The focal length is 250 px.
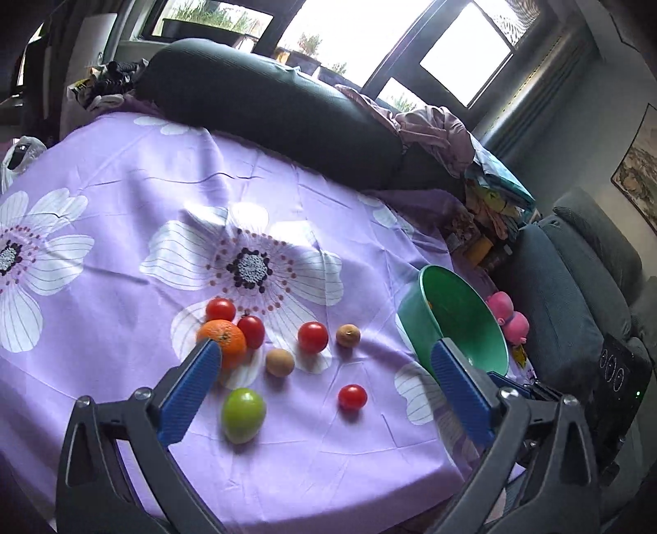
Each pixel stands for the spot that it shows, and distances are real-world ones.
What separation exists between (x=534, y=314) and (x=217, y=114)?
3.586 ft

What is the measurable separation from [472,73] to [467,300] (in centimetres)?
146.3

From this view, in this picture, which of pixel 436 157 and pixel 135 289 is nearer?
pixel 135 289

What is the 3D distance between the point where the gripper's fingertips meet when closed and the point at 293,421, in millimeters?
115

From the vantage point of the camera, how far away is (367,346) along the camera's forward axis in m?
0.280

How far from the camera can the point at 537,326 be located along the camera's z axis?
1.996ft

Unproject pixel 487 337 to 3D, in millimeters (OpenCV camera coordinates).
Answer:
(279, 122, 370)

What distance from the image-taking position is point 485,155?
0.692 meters

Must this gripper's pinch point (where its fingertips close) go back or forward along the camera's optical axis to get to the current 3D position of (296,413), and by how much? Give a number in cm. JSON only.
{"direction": "forward", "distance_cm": 6.3}

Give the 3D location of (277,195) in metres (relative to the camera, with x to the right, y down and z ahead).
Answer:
(-0.088, -0.123, 0.405)

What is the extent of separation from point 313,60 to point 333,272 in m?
1.261

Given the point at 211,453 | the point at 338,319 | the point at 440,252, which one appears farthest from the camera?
the point at 440,252

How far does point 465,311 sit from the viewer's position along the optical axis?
0.412 m

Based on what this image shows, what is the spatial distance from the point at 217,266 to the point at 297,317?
10.3 cm

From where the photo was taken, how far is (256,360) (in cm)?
21.4

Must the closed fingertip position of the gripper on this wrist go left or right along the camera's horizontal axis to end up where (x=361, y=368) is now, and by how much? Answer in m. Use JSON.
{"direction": "right", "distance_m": 0.035}

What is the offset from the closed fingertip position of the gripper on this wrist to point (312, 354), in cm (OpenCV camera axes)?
(-1.8, 5.4, 11.9)

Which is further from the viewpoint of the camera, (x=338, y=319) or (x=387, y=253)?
(x=387, y=253)

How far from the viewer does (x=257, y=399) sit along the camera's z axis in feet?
0.540

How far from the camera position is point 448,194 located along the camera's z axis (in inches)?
26.75

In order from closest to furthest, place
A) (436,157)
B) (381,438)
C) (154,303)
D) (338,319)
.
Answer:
(154,303), (381,438), (338,319), (436,157)

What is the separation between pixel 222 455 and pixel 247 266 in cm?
18.8

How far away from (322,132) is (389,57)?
2.810ft

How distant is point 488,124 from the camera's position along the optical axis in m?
1.097

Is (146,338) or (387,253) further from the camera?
(387,253)

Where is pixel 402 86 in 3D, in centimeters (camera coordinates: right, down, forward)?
(39.8, -99.4, 107.5)

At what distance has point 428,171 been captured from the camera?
682 mm
